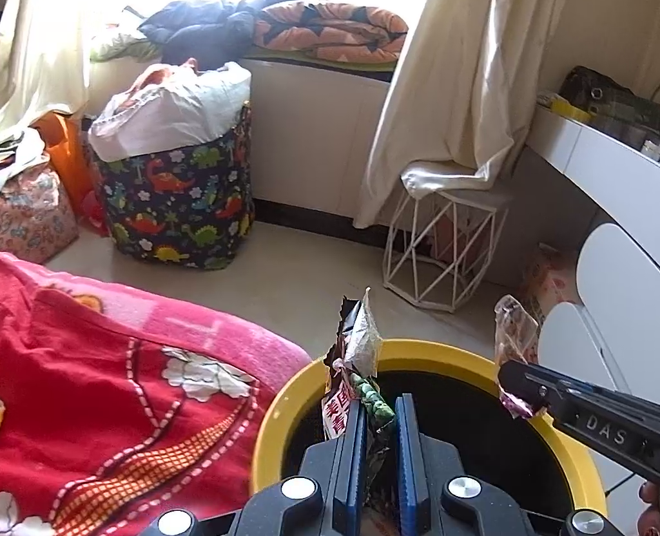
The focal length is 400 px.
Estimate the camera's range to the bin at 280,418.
Around 0.25 m.
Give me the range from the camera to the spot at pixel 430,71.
Around 1.08 m.
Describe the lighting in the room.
Bright daylight comes in from the window at the top of the photo.
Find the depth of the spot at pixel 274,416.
Around 0.25 m.
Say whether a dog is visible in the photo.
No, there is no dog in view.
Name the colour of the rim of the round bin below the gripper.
Yellow.
